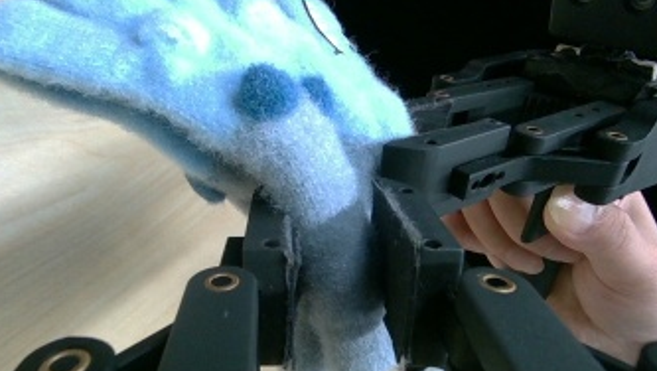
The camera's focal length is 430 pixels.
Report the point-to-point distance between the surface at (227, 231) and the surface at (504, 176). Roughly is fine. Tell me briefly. Straight line: 16 centimeters.
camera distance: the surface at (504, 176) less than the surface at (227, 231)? Yes
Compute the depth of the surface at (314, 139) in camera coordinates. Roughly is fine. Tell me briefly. It's about 9 centimeters away.
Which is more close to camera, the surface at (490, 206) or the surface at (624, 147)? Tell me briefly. the surface at (624, 147)
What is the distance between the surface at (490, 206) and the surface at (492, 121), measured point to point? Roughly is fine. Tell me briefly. Straight line: 7 centimeters.
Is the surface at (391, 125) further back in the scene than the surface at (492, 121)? No
